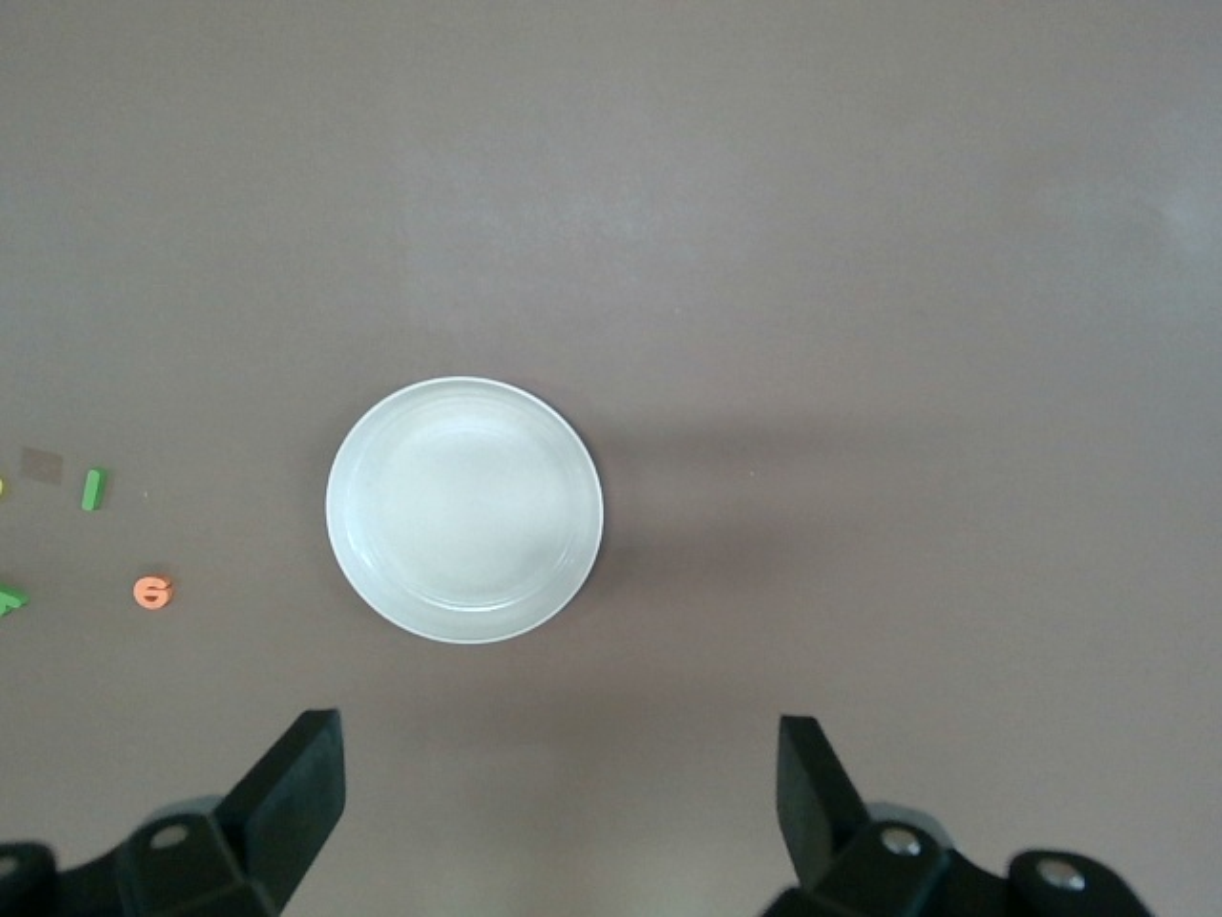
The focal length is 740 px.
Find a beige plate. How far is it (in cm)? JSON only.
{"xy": [466, 507], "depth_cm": 55.0}
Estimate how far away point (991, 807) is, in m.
0.608
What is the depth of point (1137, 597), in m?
0.577
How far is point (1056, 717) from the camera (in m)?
0.595
